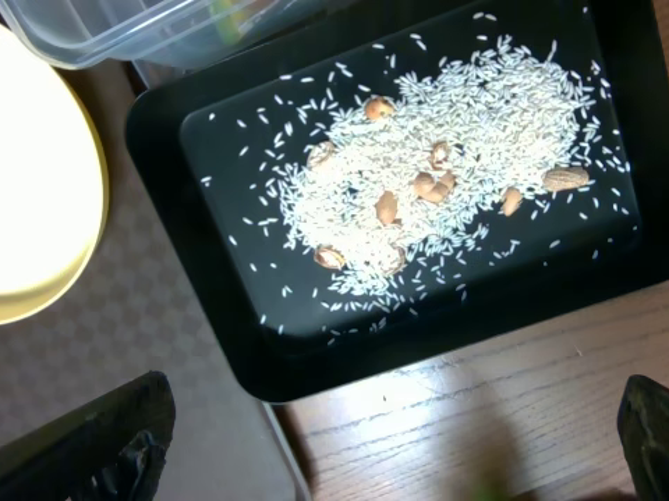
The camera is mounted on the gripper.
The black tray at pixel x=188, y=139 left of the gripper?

yes

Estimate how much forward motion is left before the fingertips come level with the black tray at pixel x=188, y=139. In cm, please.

around 20.1 centimetres

